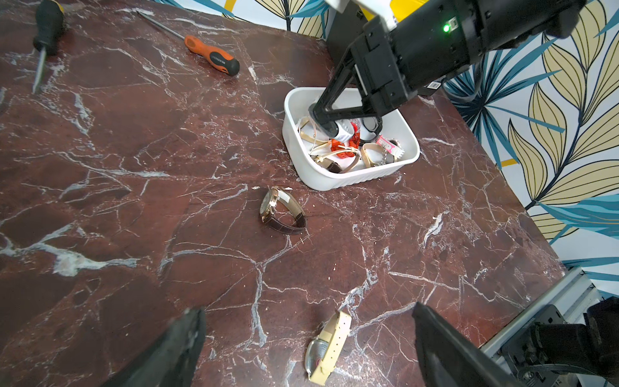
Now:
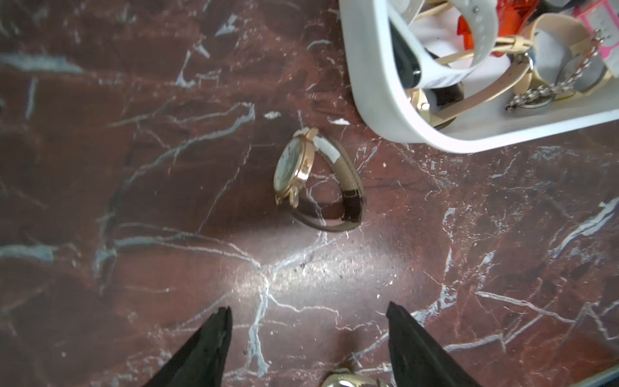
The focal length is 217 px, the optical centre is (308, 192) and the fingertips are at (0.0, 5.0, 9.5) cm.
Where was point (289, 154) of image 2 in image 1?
[266, 197]
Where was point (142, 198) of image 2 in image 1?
[191, 229]
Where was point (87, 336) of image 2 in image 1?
[145, 318]
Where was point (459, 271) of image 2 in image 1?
[372, 259]
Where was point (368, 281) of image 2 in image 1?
[320, 269]
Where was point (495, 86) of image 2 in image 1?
[353, 163]
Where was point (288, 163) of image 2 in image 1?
[266, 200]
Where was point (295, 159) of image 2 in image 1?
[269, 197]
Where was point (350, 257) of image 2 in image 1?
[307, 254]
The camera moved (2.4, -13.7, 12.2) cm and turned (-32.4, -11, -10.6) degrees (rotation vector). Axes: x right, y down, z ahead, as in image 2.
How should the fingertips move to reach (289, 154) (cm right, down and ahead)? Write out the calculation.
In image 1: (266, 197)
Lens distortion: small
Corrected for the turn = (266, 197) rotated by (32.4, 11, 10.6) degrees = (318, 57)
Disparity in y = 57 - 154 = -97 px
Pixels from centre = 57 - 192 = -135 px
Depth = (focal length × move down - pixels from centre × move ahead) / disparity = (217 × (-13.7) - (-135) × 12.2) / (-97) = (-2972.9 - (-1647)) / (-97) = -1325.9 / (-97) = 13.7 cm
Right of the camera ≈ -1.2 cm
Down from the camera ≈ -2.2 cm
From the fingertips = (right, down, depth) - fingertips = (-1.2, -2.2, 13.7) - (0.0, 5.0, 9.5) = (-1.2, -7.2, 4.2) cm
Between the fingers? no
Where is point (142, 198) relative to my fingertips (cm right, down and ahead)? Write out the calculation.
In image 1: (191, 229)
Lens distortion: small
Corrected for the turn = (191, 229) rotated by (32.4, 11, 10.6) degrees = (240, 84)
Disparity in y = 84 - 198 = -114 px
Pixels from centre = 84 - 192 = -108 px
Depth = (focal length × move down - pixels from centre × move ahead) / disparity = (217 × (-13.7) - (-108) × 12.2) / (-114) = (-2972.9 - (-1317.6)) / (-114) = -1655.3 / (-114) = 14.5 cm
Right of the camera = (x - centre x) × depth / focal length = (142 - 308) × 14.5 / 217 = -11.1 cm
Down from the camera = (y - centre y) × depth / focal length = (198 - 192) × 14.5 / 217 = 0.4 cm
From the fingertips = (right, down, depth) - fingertips = (-11.1, 0.4, 14.5) - (0.0, 5.0, 9.5) = (-11.1, -4.6, 5.0) cm
Between the fingers? no
